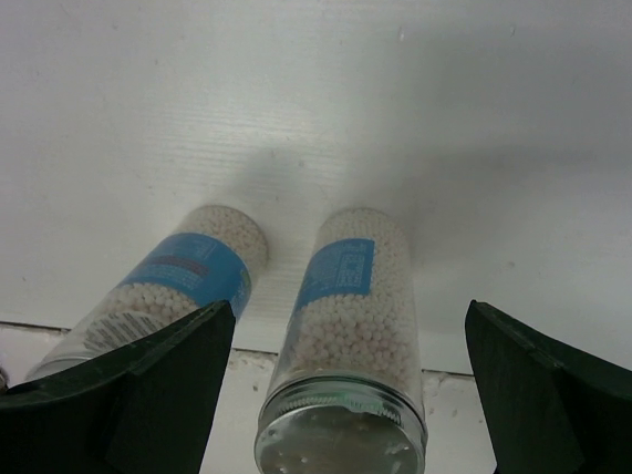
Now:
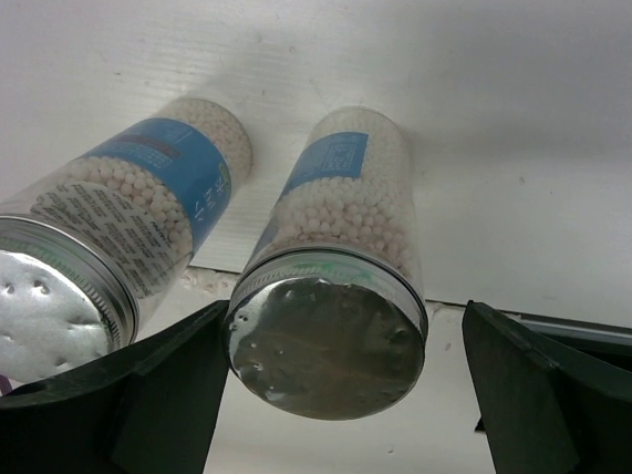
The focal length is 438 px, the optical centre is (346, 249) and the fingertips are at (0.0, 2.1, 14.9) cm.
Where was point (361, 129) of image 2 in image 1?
[368, 234]
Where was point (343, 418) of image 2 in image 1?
out of view
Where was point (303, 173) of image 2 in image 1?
[319, 285]
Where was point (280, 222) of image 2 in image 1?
[300, 332]
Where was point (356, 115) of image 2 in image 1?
[362, 217]
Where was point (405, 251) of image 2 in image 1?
[408, 359]
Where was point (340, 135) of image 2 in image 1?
[350, 243]
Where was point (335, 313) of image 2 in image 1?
[351, 433]
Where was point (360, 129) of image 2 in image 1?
[367, 234]
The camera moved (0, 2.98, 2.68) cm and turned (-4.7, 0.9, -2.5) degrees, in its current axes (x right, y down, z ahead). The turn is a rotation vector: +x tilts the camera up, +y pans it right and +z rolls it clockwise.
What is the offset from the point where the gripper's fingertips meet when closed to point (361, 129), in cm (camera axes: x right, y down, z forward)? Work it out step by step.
In image 1: (368, 234)
Lens distortion: small
Without the rotation = (368, 234) rotated by (4.7, -0.9, 2.5) degrees = (363, 199)
Shift in y = 199 − 129 = 70 px
Pixels from centre = 199 − 249 = -50 px
Depth = (focal length × move down − pixels from centre × move ahead) ÷ shift = (438 × 2.98 − (-50) × 2.68) ÷ 70 = (1305.24 − (-134)) ÷ 70 = 1439.24 ÷ 70 = 20.6 cm
Right of the camera = (x − centre x) × depth ÷ focal length = (361 − 346) × 20.6 ÷ 438 = 0.7 cm
Down from the camera = (y − centre y) × depth ÷ focal length = (129 − 249) × 20.6 ÷ 438 = -5.6 cm
Offset = (right, down, depth) − fingertips = (0.7, -5.6, 20.6) − (0.0, 2.1, 14.9) = (0.7, -7.7, 5.7) cm
Would closing now pinch that exact spot? no
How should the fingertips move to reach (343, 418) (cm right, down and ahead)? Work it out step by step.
In image 1: out of view, so can't triangulate
Depth ≈ 13.0 cm
Right of the camera = (x − centre x) × depth ÷ focal length = (343 − 346) × 13.0 ÷ 438 = -0.1 cm
Down from the camera = (y − centre y) × depth ÷ focal length = (418 − 249) × 13.0 ÷ 438 = 5.0 cm
Offset = (right, down, depth) − fingertips = (-0.1, 5.0, 13.0) − (0.0, 2.1, 14.9) = (-0.1, 2.9, -1.9) cm
Would closing now pinch that exact spot? maybe
